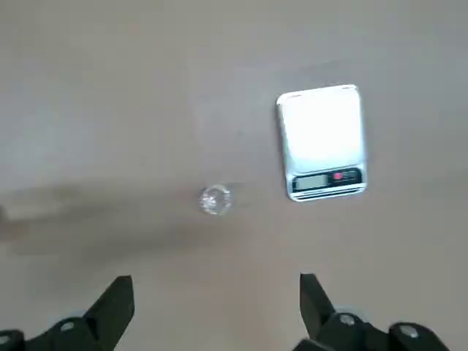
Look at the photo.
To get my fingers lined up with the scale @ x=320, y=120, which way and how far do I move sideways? 162 millimetres to the right
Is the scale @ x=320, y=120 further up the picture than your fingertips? Yes
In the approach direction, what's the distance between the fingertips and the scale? Roughly 371 millimetres
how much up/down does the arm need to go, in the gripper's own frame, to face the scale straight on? 115 millimetres up
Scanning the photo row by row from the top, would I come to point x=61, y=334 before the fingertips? No
